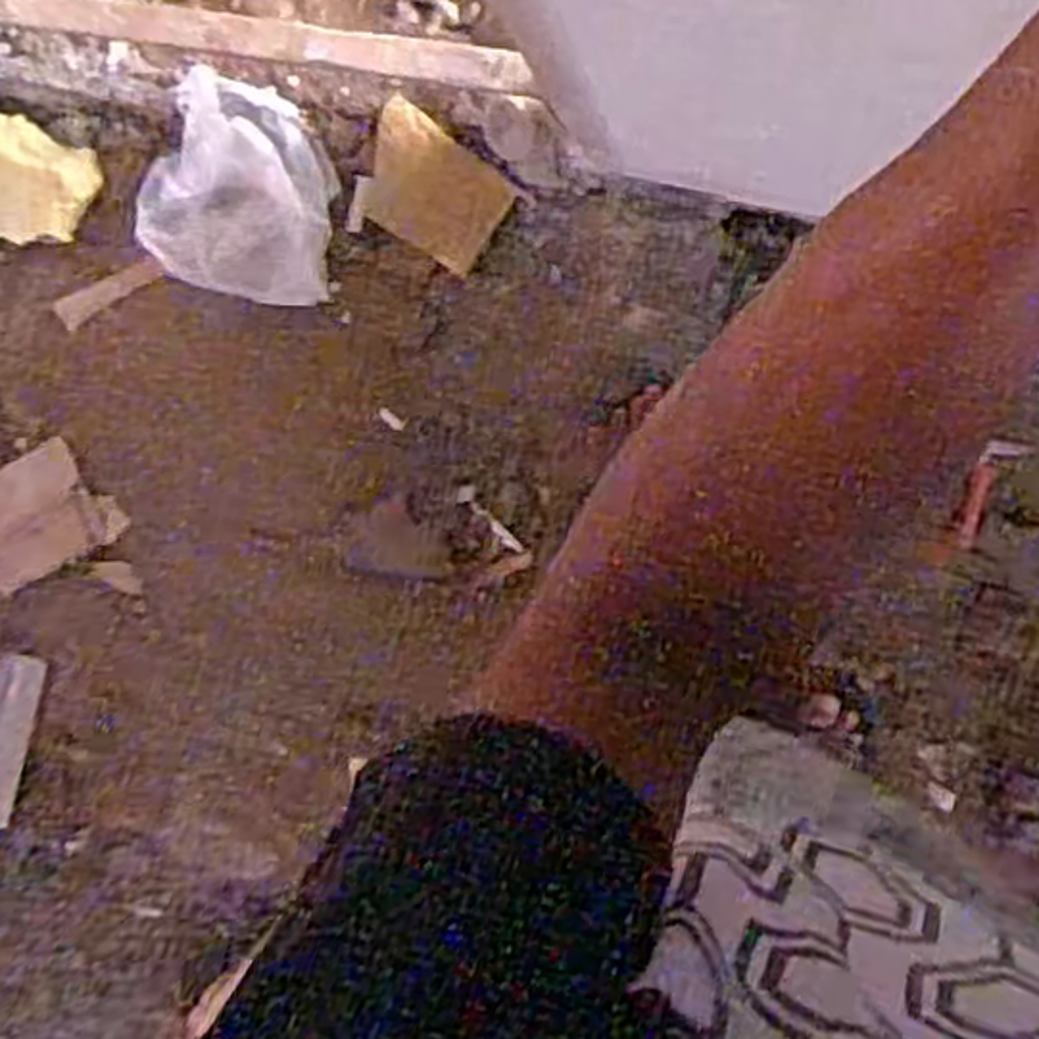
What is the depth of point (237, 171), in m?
1.41
